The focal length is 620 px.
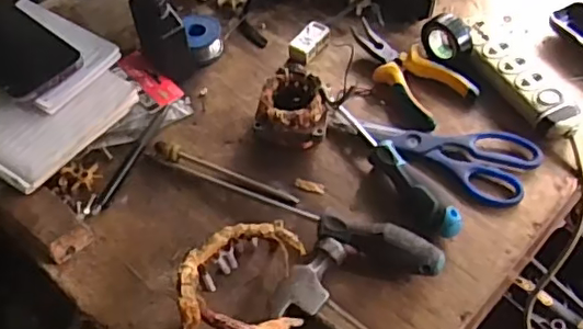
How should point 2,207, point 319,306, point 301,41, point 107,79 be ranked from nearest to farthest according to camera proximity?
point 319,306 < point 2,207 < point 107,79 < point 301,41

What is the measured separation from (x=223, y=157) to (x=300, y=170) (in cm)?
8.1

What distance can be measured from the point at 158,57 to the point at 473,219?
0.366 meters

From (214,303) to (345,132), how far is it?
22.5 centimetres

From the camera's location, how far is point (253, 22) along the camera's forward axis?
0.741m

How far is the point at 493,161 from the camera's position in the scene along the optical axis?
0.603 metres

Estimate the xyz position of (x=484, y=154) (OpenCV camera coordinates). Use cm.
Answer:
(19.0, -1.0, 60.4)

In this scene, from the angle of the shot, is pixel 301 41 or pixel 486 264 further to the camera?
pixel 301 41

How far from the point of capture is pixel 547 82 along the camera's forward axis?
2.074 feet

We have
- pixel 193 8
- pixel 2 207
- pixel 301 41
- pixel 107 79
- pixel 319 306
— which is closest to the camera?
pixel 319 306

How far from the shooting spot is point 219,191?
23.80 inches

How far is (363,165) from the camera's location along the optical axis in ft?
2.029

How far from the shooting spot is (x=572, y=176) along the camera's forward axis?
0.598m

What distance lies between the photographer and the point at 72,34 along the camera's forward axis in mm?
645

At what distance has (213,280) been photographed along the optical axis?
545mm

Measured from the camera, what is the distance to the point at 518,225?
0.568m

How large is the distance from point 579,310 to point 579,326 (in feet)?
0.087

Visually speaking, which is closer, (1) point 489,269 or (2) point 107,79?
(1) point 489,269

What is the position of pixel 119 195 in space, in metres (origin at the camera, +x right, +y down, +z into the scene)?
(-0.168, 0.031, 0.603)

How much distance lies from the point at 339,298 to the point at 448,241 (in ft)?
0.382

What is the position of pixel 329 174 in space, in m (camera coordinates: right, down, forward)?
(0.037, 0.010, 0.609)

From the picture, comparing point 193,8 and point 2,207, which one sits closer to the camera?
point 2,207

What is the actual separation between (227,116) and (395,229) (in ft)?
0.773
